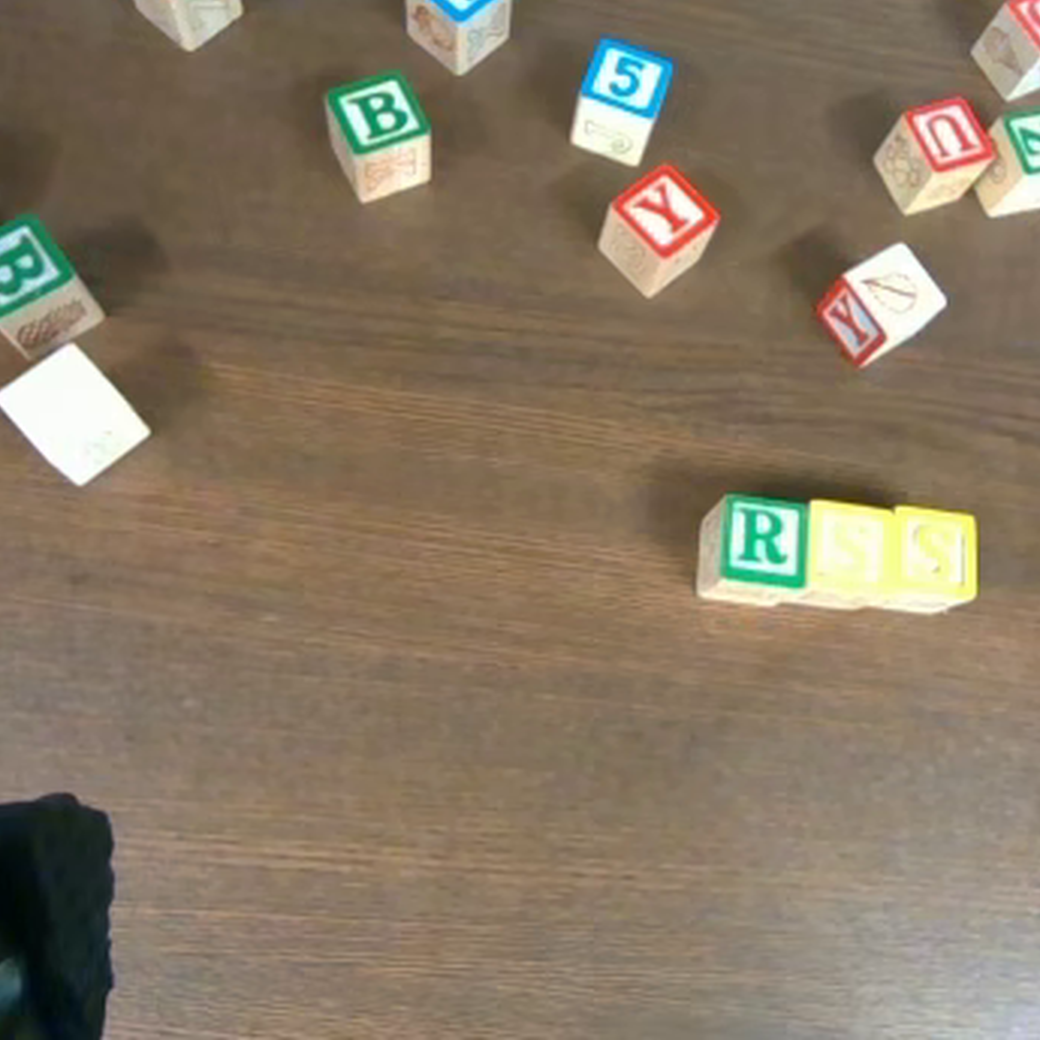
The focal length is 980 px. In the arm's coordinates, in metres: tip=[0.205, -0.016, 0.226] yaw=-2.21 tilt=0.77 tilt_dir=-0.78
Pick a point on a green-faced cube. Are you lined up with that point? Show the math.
Green-faced cube: at (375, 119)
Going straight down, the gripper lands at: (488, 814)
Error right in the picture ~ -0.053 m
Error up in the picture ~ 0.240 m
Picture right, in the arm's axes = (cos(yaw), sin(yaw)) = (cos(-2.21), sin(-2.21)) = (-0.597, -0.803)
Picture up, in the arm's axes = (-sin(yaw), cos(yaw)) = (0.803, -0.597)
Move = error right * picture right + error up * picture up = -0.053 * (-0.597, -0.803) + 0.240 * (0.803, -0.597) = (0.224, -0.101) m
Goal = tip + move = (0.205, -0.016) + (0.224, -0.101) = (0.429, -0.117) m
Length of the move = sqrt(0.224**2 + (-0.101)**2) = 0.246 m
Lined up (within 0.02 m)? 0.246 >= 0.02, so no
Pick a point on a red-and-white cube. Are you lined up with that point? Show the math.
Red-and-white cube: at (658, 230)
Going straight down, the gripper lands at: (488, 814)
Error right in the picture ~ 0.052 m
Error up in the picture ~ 0.205 m
Picture right, in the arm's axes = (cos(yaw), sin(yaw)) = (cos(-2.21), sin(-2.21)) = (-0.597, -0.803)
Picture up, in the arm's axes = (-sin(yaw), cos(yaw)) = (0.803, -0.597)
Move = error right * picture right + error up * picture up = 0.052 * (-0.597, -0.803) + 0.205 * (0.803, -0.597) = (0.134, -0.164) m
Goal = tip + move = (0.205, -0.016) + (0.134, -0.164) = (0.339, -0.180) m
Length of the move = sqrt(0.134**2 + (-0.164)**2) = 0.212 m
Lined up (within 0.02 m)? 0.212 >= 0.02, so no
